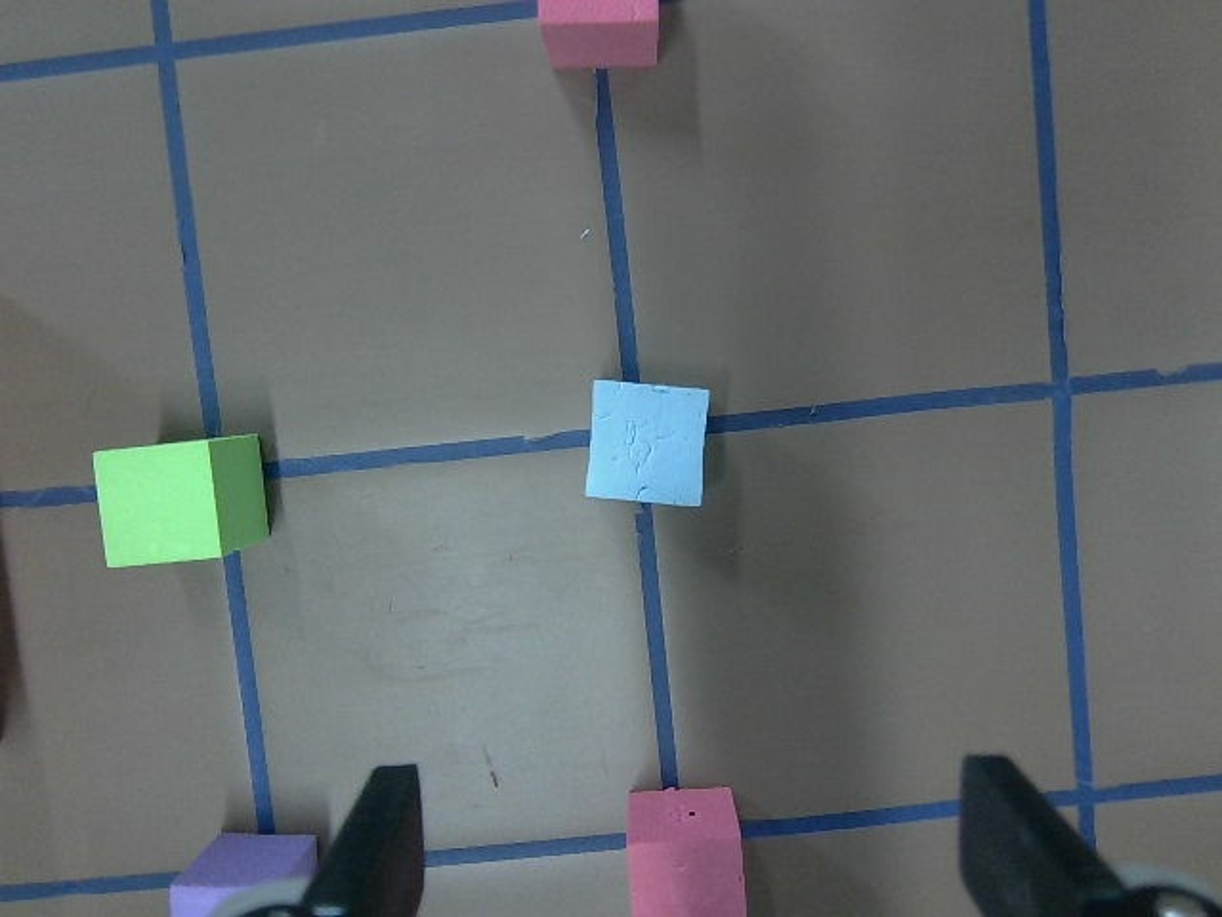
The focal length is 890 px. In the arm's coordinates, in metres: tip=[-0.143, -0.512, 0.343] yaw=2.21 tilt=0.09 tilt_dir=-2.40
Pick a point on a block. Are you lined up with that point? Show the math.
Block: at (176, 501)
Spot straight below the gripper: (649, 547)
Error right in the image: about -0.239 m
Error up in the image: about 0.033 m
Image right, in the arm's axes = (cos(yaw), sin(yaw)) = (cos(2.21), sin(2.21)) = (-0.597, 0.803)
Image up, in the arm's axes = (-sin(yaw), cos(yaw)) = (-0.803, -0.597)
Move = error right * image right + error up * image up = -0.239 * (-0.597, 0.803) + 0.033 * (-0.803, -0.597) = (0.116, -0.212) m
New position = tip + move = (-0.143, -0.512) + (0.116, -0.212) = (-0.027, -0.724) m
Length of the move = sqrt(0.116^2 + (-0.212)^2) = 0.242 m
Lined up (within 0.02 m)? 0.242 >= 0.02, so no
